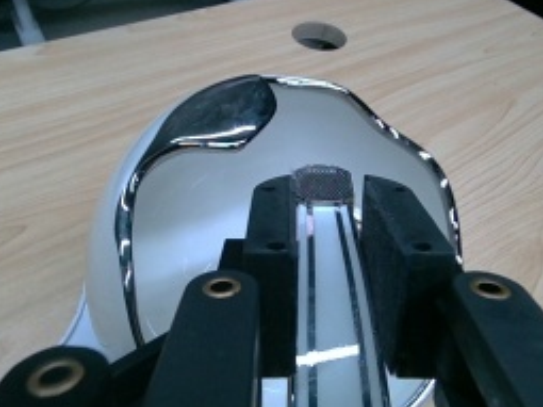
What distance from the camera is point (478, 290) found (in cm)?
6.9

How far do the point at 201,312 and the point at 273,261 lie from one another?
0.054 ft

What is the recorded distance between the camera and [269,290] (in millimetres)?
78

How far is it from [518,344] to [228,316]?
0.037 m

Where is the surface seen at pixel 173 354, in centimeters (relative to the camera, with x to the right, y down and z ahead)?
(-1.2, 1.8, 5.7)

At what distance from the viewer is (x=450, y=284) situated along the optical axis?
0.235 ft

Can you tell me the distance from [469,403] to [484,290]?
0.017 meters

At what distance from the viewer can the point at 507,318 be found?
0.204ft

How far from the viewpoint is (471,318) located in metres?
0.062

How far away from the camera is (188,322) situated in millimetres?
63

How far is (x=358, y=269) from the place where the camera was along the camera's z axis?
0.309 ft

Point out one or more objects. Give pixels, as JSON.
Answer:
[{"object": "shiny metal bowl", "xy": [199, 209]}, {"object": "slim chrome handle", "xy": [322, 286]}]

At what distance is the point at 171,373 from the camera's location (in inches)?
2.14

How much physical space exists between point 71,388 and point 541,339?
0.058 m

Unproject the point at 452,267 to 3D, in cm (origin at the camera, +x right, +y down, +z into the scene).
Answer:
(2.9, 1.0, 7.4)
